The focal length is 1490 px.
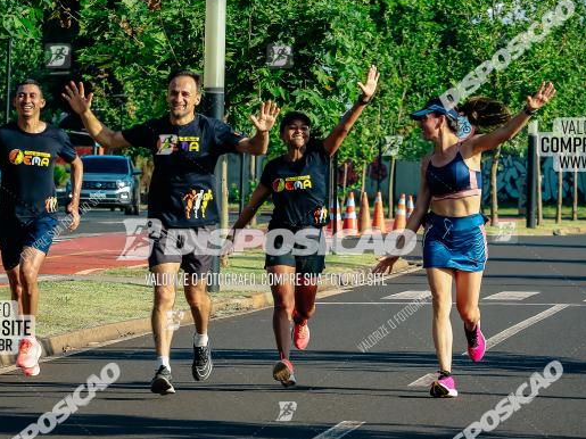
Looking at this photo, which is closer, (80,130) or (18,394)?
(18,394)

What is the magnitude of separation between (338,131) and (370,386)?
6.76ft

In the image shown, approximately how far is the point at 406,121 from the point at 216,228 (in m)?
44.2

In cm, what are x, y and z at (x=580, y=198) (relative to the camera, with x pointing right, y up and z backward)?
(1381, 101, -7150)

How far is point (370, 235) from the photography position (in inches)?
1392

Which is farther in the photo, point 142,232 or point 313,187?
point 142,232

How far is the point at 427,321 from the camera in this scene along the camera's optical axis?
17.4m

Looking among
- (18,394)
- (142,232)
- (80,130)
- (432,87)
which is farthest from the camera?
(80,130)

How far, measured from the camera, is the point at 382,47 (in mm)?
50843

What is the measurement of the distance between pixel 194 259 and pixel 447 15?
34.3 meters

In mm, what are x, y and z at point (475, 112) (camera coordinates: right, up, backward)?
(1423, 840, -11667)

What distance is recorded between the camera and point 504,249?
34.6 m

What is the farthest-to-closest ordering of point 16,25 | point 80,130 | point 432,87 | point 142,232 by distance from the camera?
point 80,130 > point 432,87 > point 142,232 > point 16,25

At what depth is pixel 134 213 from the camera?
165ft

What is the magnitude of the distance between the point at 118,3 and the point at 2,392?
45.7 feet

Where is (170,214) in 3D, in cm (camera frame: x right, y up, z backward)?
(-91, 4, -1097)

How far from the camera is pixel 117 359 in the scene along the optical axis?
523 inches

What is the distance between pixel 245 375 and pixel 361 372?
39.5 inches

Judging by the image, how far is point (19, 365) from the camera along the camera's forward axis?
11.5m

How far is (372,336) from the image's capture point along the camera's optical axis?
15.6 meters

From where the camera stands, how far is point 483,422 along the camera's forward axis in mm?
9836

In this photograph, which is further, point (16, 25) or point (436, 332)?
point (16, 25)

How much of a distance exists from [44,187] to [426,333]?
18.2 ft
